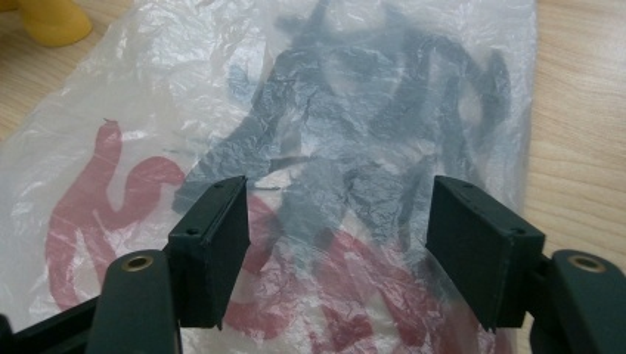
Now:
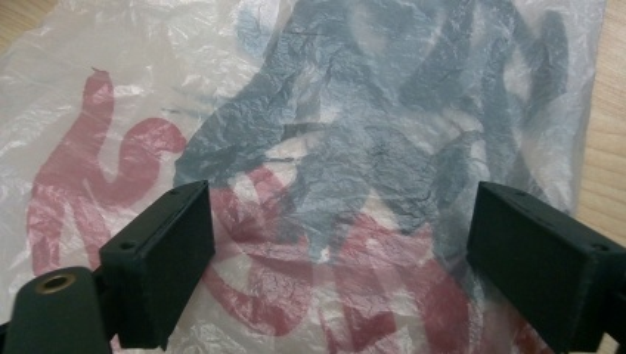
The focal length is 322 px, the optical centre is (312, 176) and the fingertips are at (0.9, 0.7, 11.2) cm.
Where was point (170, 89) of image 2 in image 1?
[170, 132]
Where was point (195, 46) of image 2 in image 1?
[193, 96]
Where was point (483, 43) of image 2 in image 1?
[440, 78]
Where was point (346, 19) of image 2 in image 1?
[320, 67]
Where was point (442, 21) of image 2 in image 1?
[403, 63]
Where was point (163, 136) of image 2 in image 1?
[164, 171]
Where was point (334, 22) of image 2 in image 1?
[310, 70]
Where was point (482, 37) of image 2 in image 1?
[438, 73]
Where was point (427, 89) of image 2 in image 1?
[392, 119]
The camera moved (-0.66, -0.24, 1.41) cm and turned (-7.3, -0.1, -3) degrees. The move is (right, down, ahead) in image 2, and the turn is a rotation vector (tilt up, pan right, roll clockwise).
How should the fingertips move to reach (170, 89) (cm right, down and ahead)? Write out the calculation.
Same point in image 1: (170, 132)
Lens distortion: small
With the camera's turn undone = (170, 132) rotated by (7.3, 0.1, 3) degrees = (170, 82)
Disparity in y = 82 - 89 = -7 px, too small to triangulate
Depth ≈ 12.6 cm
Right of the camera = (x - centre x) · depth / focal length = (170 - 312) · 12.6 / 322 = -5.6 cm
Down from the camera = (y - centre y) · depth / focal length = (89 - 176) · 12.6 / 322 = -3.4 cm
Offset = (right, down, depth) - fingertips = (-5.6, -3.4, 12.6) - (0.9, 0.7, 11.2) = (-6.5, -4.1, 1.4) cm
Would closing now pinch that exact spot? no
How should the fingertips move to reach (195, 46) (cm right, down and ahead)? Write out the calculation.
Same point in image 1: (193, 96)
Lens distortion: small
With the camera's turn undone = (193, 96) rotated by (7.3, 0.1, 3) degrees = (194, 44)
Disparity in y = 44 - 46 = -2 px, too small to triangulate
Depth ≈ 13.2 cm
Right of the camera = (x - centre x) · depth / focal length = (195 - 312) · 13.2 / 322 = -4.8 cm
Down from the camera = (y - centre y) · depth / focal length = (46 - 176) · 13.2 / 322 = -5.3 cm
Offset = (right, down, depth) - fingertips = (-4.8, -5.3, 13.2) - (0.9, 0.7, 11.2) = (-5.7, -6.0, 2.0) cm
Would closing now pinch that exact spot? no
